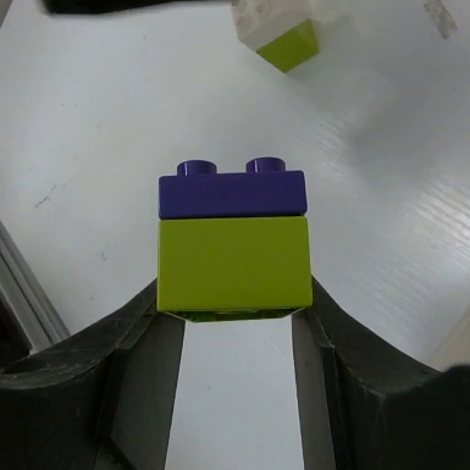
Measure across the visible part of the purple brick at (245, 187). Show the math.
Physical size ≈ 3.1 cm
Opposite edges: (159, 190), (305, 186)
Size in pixels = √((305 - 159)² + (190 - 186)²) = 146 px
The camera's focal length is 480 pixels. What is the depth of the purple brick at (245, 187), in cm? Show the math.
Distance from the camera = focal length × physical size / size in pixels = 480 × 3.1 / 146 = 10.2 cm
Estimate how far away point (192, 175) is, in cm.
10.4
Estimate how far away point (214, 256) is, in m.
0.099
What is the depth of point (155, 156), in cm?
42.5
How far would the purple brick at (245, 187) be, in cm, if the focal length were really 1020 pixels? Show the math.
Distance from the camera = focal length × physical size / size in pixels = 1020 × 3.1 / 146 = 21.7 cm
